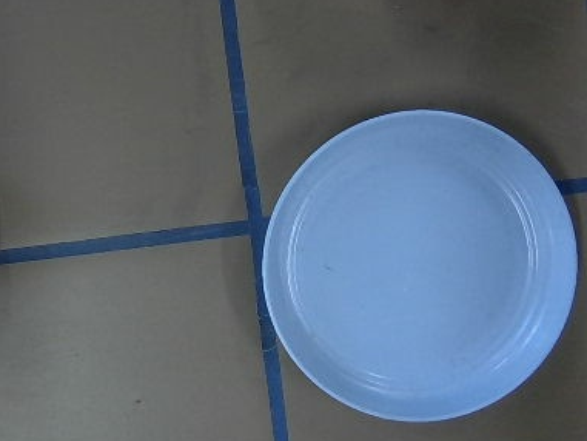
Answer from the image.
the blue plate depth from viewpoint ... 47.7 centimeters
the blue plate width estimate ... 20.2 centimeters
